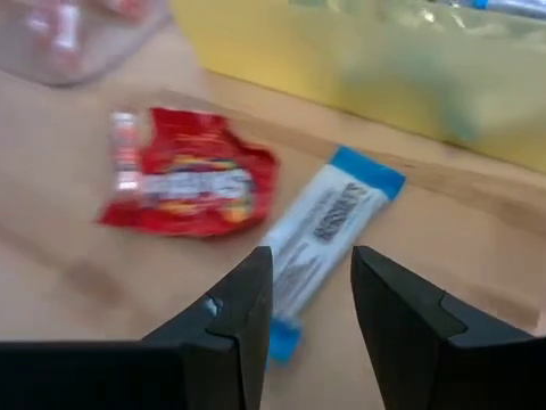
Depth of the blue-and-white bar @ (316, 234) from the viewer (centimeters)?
14.6 cm

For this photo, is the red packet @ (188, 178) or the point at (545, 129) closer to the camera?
the point at (545, 129)

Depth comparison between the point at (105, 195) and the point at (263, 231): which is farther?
the point at (105, 195)

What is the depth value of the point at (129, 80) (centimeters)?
25.0 cm

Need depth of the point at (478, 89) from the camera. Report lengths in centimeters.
14.2 cm

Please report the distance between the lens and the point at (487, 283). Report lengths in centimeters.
13.4 cm

